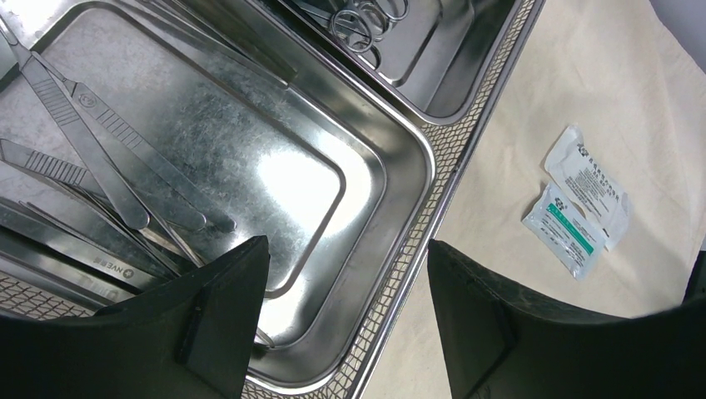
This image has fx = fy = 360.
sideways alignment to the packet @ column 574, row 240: 20.9cm to the right
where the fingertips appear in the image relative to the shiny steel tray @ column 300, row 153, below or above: below
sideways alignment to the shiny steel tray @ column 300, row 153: 3.0cm to the left
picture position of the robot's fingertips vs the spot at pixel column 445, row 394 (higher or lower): higher
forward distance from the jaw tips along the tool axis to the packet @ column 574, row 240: 10.3cm
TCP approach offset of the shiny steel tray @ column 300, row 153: 8.6cm
